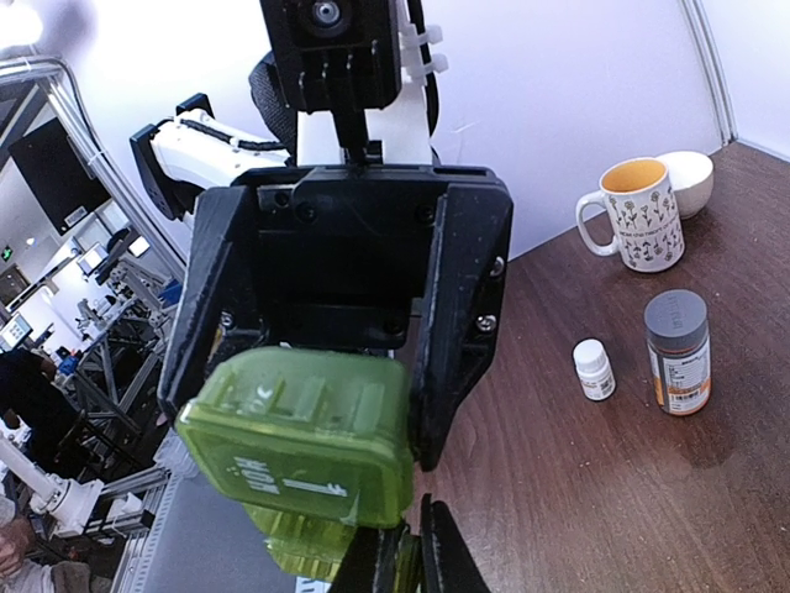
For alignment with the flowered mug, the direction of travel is right.
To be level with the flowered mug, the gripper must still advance 345 millimetres.
